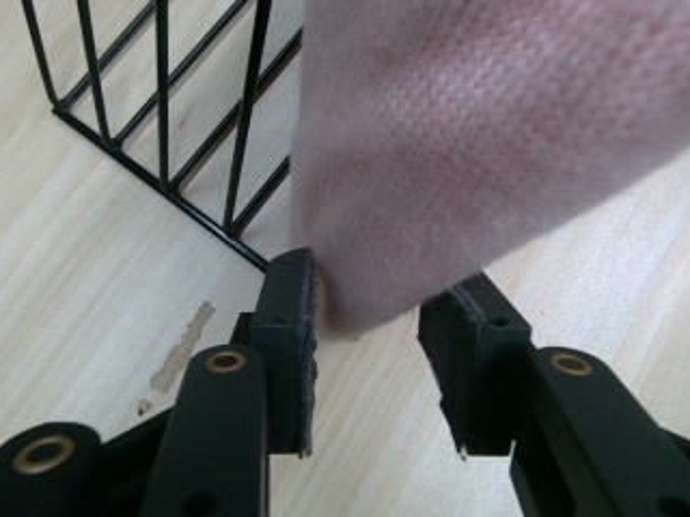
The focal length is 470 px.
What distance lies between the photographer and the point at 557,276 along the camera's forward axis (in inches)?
7.61

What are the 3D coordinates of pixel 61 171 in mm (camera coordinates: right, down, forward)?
(-122, -38, 197)

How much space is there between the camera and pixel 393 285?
9.5 centimetres

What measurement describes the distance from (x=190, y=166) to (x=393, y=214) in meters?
0.140

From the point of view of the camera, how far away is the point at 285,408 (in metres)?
0.078

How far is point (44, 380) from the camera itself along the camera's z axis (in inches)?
7.14

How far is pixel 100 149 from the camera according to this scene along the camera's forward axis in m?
0.198

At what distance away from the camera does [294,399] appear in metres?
0.078

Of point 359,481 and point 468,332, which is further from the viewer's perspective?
point 359,481

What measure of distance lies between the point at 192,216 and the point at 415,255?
133 millimetres

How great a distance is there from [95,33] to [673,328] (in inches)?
11.00

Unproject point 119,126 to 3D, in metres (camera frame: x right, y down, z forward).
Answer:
(-0.099, -0.058, 0.202)

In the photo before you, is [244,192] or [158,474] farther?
[244,192]

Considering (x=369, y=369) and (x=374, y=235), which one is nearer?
(x=374, y=235)

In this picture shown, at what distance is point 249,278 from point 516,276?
109 mm

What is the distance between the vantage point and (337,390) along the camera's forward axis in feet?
0.601

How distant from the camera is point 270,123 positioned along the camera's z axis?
0.665 feet
